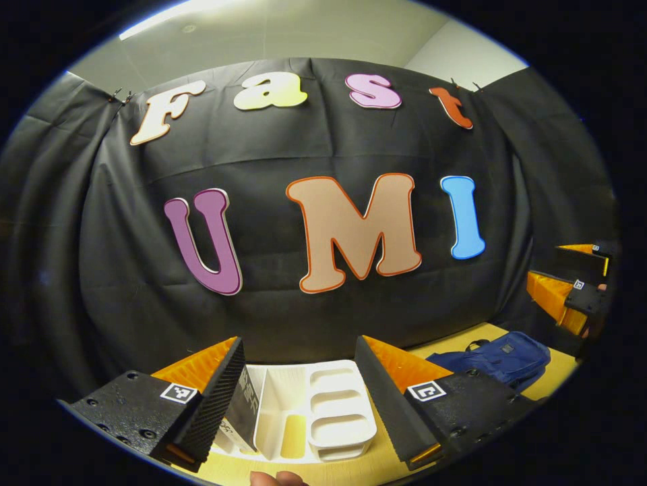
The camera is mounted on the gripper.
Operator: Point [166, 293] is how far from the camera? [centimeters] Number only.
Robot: 50.3
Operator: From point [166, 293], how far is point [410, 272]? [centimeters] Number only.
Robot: 73.5
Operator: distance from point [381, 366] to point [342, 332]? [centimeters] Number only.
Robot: 52.5
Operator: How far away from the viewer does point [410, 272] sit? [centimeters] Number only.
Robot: 59.5
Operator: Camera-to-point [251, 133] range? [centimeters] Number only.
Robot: 53.8
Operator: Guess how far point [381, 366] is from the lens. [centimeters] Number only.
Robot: 9.7
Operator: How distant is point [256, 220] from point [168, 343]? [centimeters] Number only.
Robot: 54.3
